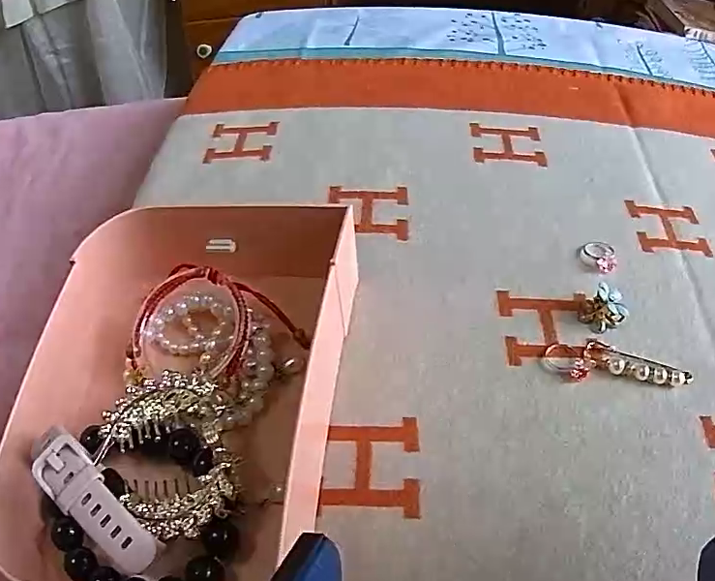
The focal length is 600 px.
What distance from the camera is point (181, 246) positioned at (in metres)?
0.288

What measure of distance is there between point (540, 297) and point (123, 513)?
21.1 cm

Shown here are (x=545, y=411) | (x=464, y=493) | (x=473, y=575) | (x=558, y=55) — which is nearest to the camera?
(x=473, y=575)

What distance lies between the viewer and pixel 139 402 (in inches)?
9.40

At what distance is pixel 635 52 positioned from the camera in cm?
47.1

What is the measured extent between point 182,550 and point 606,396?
19.2 cm

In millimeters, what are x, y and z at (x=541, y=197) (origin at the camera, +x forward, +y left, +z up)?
(333, -104, 56)

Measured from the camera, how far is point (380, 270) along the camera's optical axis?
0.301m

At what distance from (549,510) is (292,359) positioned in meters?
0.127

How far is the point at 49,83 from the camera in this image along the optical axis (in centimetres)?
120.1

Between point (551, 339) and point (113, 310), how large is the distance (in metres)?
0.218

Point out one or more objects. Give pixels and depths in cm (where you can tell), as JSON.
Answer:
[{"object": "pink-stone ring", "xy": [599, 259]}, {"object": "pink box", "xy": [323, 355], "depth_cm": 23.0}, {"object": "pearl pin", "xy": [638, 365], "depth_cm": 24.9}, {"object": "orange-and-grey H-pattern blanket", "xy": [517, 510], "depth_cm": 21.4}]

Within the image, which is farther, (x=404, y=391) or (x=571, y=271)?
(x=571, y=271)

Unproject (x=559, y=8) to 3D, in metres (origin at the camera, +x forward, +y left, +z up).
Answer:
(1.094, -0.376, 0.603)

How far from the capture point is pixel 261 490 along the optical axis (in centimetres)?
22.8

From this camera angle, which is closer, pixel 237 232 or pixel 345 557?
pixel 345 557

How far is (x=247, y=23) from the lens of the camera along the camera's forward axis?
527 millimetres

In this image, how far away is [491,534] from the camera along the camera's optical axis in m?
0.209
